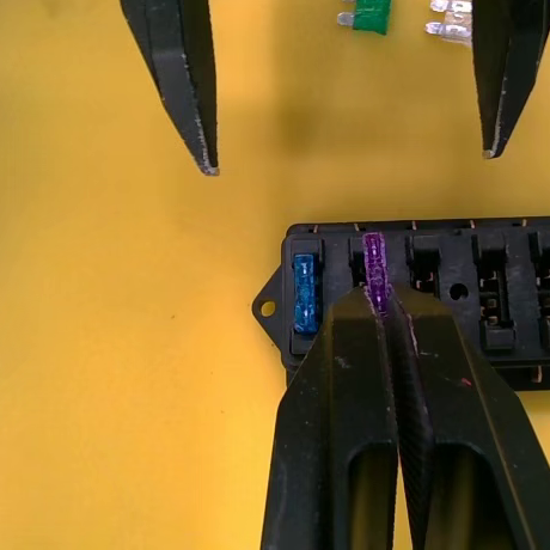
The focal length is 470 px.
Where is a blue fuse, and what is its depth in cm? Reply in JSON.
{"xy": [306, 322], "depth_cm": 11.7}
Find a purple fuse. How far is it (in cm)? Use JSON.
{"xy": [376, 263], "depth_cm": 10.7}
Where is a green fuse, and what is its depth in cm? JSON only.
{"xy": [370, 17], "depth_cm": 16.1}
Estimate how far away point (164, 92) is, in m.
0.106
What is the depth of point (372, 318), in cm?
7.7
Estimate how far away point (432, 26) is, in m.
0.163
